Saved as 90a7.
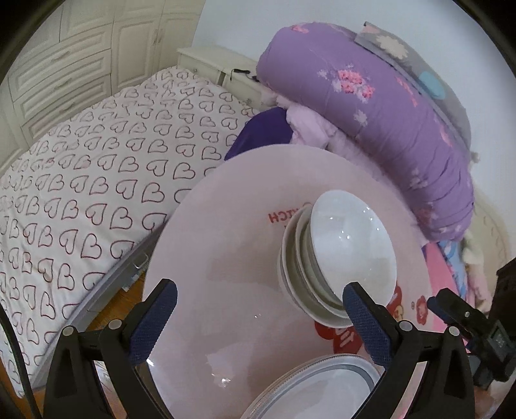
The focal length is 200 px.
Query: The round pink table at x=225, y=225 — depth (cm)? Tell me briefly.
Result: The camera is 22.9 cm from the round pink table at x=225, y=225.
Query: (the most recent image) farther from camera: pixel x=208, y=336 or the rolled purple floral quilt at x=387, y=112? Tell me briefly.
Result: It's the rolled purple floral quilt at x=387, y=112.
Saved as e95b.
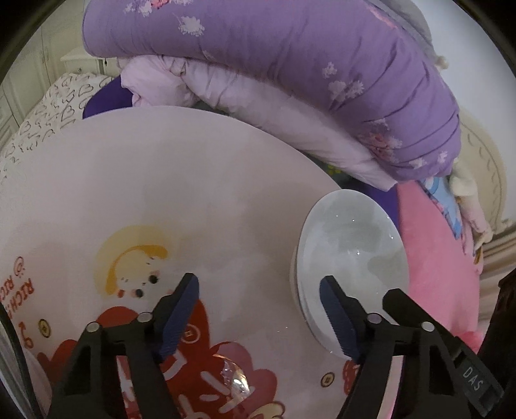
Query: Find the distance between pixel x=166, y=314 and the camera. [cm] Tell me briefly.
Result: About 7.1 cm.
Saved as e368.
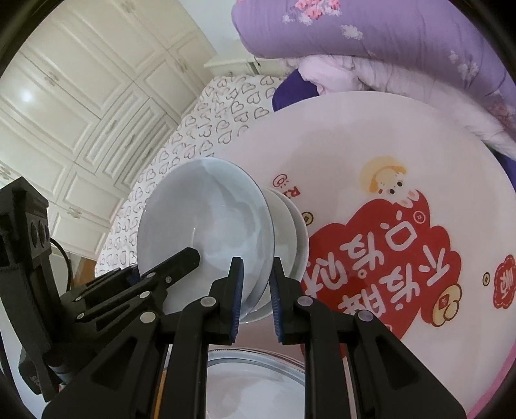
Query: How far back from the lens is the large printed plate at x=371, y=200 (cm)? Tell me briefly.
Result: It's 19.4 cm away.
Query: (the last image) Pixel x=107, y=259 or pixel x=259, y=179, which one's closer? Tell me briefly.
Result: The closer one is pixel x=259, y=179.
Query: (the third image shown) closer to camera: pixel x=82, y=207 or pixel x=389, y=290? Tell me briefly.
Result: That would be pixel x=389, y=290.
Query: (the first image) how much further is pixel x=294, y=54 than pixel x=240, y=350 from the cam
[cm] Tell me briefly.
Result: Looks like 16.4 cm.
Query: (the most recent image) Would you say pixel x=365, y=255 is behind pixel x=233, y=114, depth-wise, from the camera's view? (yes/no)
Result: No
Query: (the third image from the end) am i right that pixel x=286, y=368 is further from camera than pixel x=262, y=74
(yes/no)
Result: No
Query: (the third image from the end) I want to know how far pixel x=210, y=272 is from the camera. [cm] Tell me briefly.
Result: About 19.8 cm from the camera.
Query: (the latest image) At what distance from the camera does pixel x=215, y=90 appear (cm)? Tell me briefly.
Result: I'd say 115.8 cm.
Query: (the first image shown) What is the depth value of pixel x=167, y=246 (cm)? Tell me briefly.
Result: 19.2 cm from the camera.
